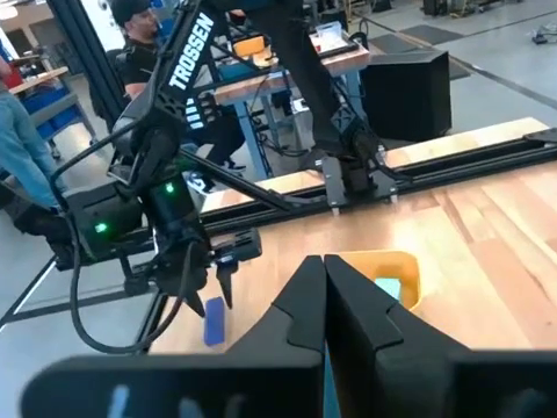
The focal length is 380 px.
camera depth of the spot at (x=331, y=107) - 58.7 centimetres
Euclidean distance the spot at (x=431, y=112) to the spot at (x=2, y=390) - 271.0 centimetres
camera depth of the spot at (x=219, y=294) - 58.3 centimetres
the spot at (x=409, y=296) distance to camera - 45.8 centimetres
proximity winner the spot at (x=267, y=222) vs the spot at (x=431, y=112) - the spot at (x=267, y=222)
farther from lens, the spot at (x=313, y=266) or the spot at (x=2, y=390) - the spot at (x=2, y=390)
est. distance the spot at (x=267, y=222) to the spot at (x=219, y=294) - 18.1 centimetres
